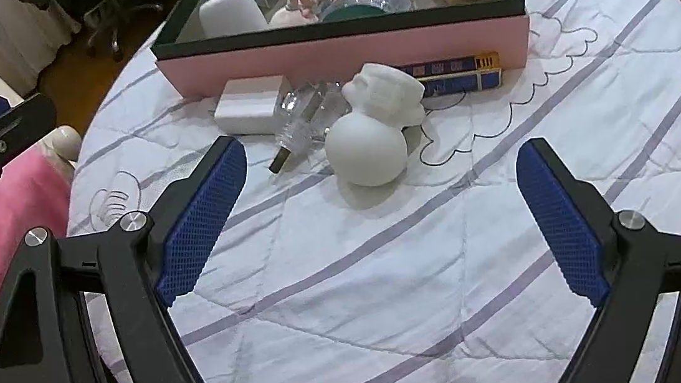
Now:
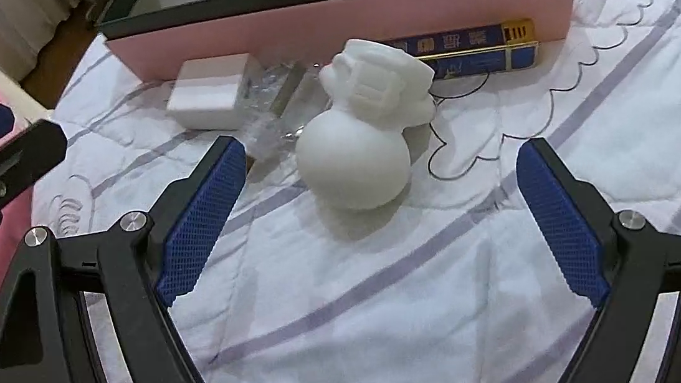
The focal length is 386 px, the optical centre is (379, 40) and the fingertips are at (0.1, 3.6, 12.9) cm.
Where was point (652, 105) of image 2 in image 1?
[590, 114]
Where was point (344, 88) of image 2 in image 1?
[361, 97]
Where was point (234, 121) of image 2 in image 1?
[273, 125]
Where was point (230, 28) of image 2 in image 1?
[267, 56]
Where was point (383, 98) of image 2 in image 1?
[390, 103]
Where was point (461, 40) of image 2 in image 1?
[445, 67]
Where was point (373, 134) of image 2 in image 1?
[382, 130]
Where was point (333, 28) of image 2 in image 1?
[349, 57]
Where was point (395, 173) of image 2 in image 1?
[397, 159]
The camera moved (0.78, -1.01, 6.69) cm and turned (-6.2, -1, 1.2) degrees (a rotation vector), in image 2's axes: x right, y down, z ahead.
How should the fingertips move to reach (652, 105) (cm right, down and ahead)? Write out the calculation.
Match in image 1: (590, 114)
Lens distortion: too large to triangulate
Estimated depth ~ 14.3 cm
Right of the camera ~ 12.6 cm
Down from the camera ~ 3.0 cm
Offset = (right, down, depth) - fingertips = (12.6, 3.0, 14.3) - (0.1, 3.6, 12.9) = (12.5, -0.6, 1.4) cm
Between the fingers? no
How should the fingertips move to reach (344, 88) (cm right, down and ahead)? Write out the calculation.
Match in image 1: (361, 97)
Lens distortion: small
Corrected for the turn = (361, 97) rotated by (6.2, 1, -1.2) degrees = (369, 55)
Disparity in y = 55 - 88 = -33 px
Pixels from centre = 55 - 40 = 15 px
Depth = (focal length * move down - pixels from centre * move ahead) / disparity = (386 * (-1.01) - 15 * 6.69) / (-33) = (-389.86 - 100.35) / (-33) = -490.21 / (-33) = 14.9 cm
Right of the camera = (x - centre x) * depth / focal length = (344 - 379) * 14.9 / 386 = -1.4 cm
Down from the camera = (y - centre y) * depth / focal length = (88 - 40) * 14.9 / 386 = 1.9 cm
Offset = (right, down, depth) - fingertips = (-1.4, 1.9, 14.9) - (0.1, 3.6, 12.9) = (-1.5, -1.7, 2.0) cm
Between the fingers? no
